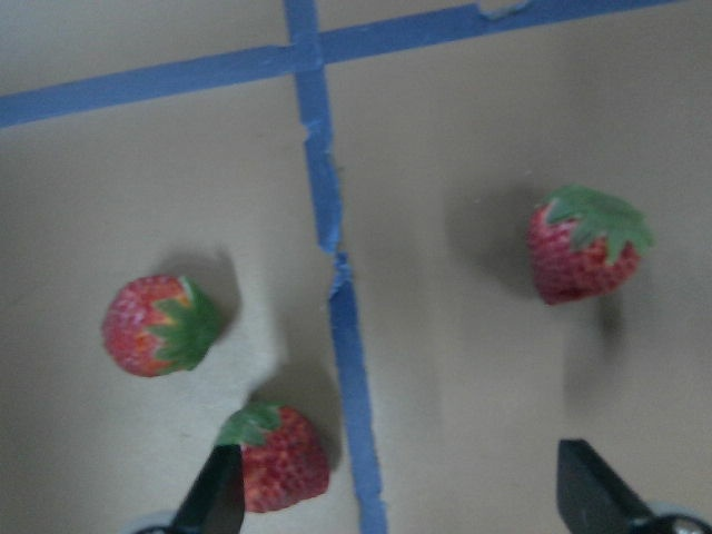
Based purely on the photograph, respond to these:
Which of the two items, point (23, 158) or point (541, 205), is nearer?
point (541, 205)

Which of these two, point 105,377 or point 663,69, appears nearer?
point 663,69

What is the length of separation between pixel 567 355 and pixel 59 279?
0.561 ft

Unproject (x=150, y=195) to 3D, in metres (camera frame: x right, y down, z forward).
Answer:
(-0.068, -0.024, 0.169)

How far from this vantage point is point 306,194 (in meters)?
0.166

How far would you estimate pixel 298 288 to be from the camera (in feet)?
0.556

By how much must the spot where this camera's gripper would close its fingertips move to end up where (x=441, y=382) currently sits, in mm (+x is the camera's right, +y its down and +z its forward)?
(15, -21, 9)

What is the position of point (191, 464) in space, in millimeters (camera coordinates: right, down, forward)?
(-57, 68, 179)

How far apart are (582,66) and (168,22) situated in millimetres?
130

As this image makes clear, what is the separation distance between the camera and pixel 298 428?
15.7 cm

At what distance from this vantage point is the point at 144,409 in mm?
178

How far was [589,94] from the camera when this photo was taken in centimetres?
15.8

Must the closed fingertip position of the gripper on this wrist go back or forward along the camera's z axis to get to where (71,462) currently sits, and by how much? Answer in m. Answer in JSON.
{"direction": "forward", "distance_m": 0.021}

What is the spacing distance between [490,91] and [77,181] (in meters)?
0.137

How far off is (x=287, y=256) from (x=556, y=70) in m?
0.102

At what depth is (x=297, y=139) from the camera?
164 millimetres

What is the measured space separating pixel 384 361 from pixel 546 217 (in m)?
0.068

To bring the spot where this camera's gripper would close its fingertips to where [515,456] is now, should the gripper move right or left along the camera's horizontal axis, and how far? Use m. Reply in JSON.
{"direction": "right", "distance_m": 0.040}

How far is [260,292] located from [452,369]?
0.223ft

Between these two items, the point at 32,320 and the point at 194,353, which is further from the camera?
the point at 32,320

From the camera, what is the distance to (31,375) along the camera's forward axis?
179 mm

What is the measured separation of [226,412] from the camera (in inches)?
6.93

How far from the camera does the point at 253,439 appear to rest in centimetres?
15.1

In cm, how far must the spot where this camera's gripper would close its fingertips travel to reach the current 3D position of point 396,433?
1.3

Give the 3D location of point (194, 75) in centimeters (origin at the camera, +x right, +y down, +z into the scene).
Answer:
(-5.2, -6.2, 16.4)
